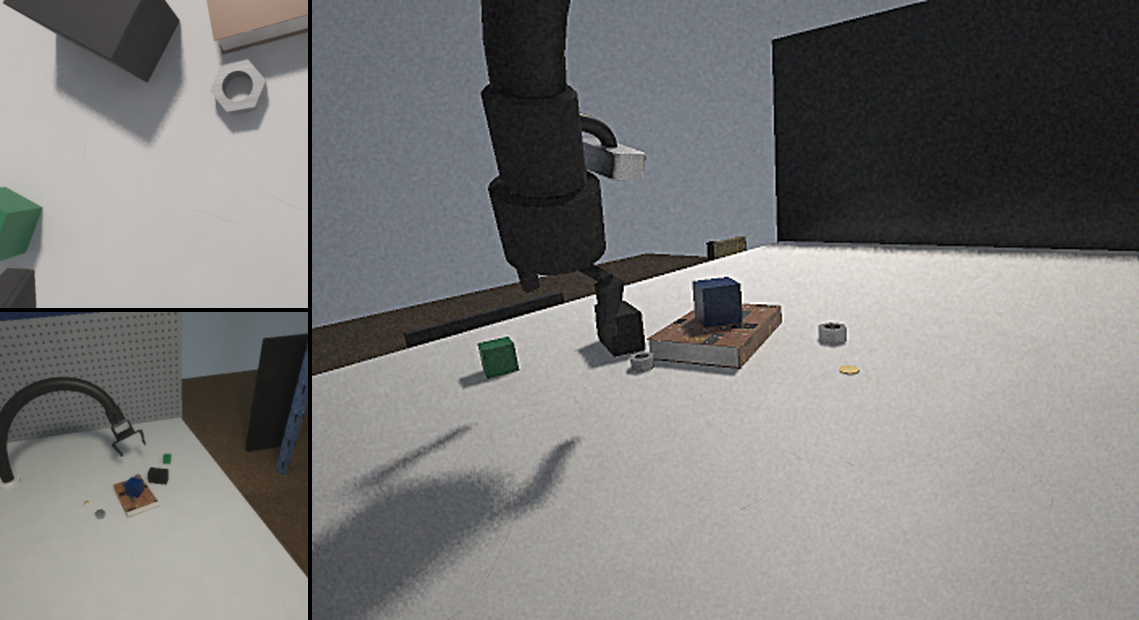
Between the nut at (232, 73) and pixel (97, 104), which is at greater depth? pixel (97, 104)
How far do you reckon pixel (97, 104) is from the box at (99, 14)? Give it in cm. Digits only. 6.8
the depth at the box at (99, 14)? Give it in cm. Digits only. 18.5
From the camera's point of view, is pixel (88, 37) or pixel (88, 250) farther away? pixel (88, 250)
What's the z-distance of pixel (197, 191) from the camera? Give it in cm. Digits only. 21.8
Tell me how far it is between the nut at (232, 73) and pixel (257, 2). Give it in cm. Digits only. 3.8
